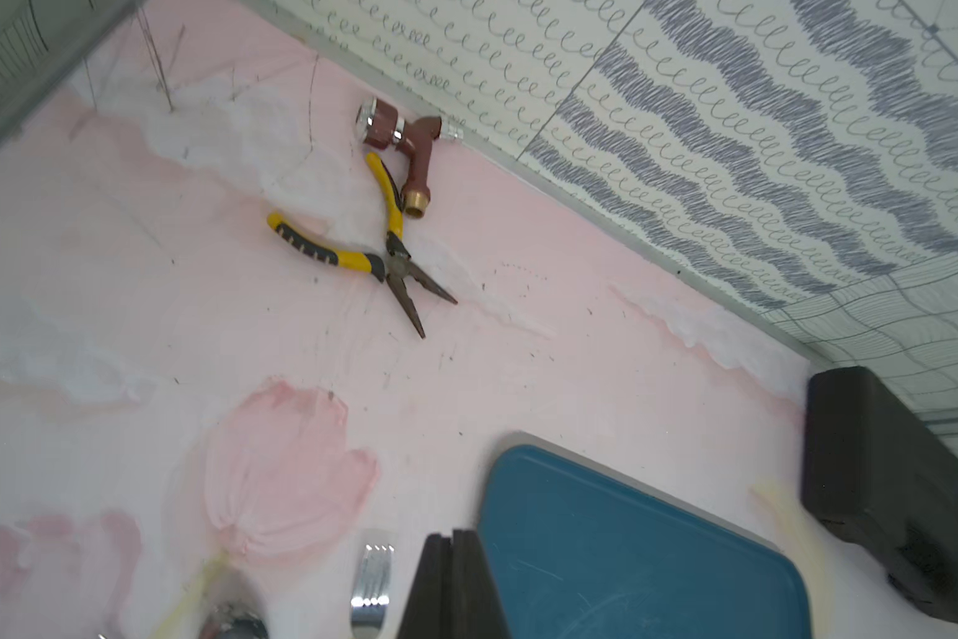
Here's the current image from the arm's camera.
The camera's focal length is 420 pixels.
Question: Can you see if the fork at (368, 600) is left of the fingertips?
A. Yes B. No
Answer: A.

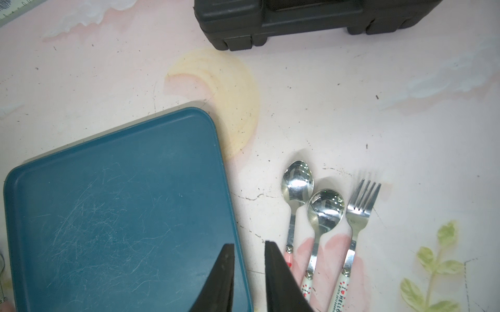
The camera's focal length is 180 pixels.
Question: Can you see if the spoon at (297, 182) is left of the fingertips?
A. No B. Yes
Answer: A.

